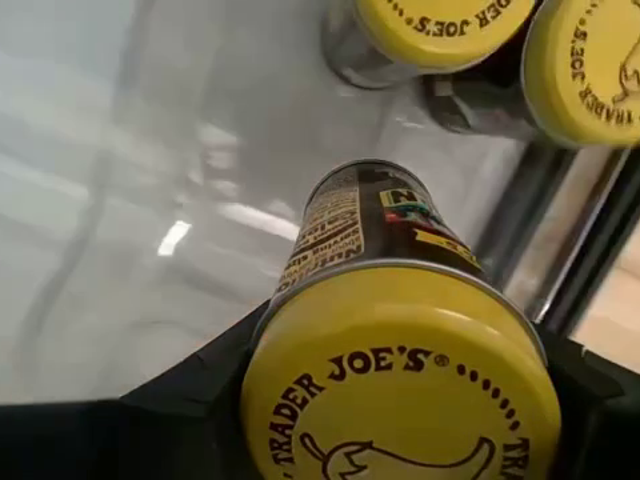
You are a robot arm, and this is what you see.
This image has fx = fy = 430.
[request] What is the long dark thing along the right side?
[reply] A black bar or edge strip
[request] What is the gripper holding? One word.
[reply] Can
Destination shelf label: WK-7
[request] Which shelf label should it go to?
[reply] WK-7
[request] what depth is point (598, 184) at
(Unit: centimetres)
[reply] 24.3
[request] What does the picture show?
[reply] A gripper's dark jaws are around a yellow-topped Trader Joe's container above a shiny pale surface, with two similar containers nearby.
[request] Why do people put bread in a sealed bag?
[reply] A sealed bag keeps the bread from drying out too quickly.
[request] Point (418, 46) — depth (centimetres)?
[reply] 10.7
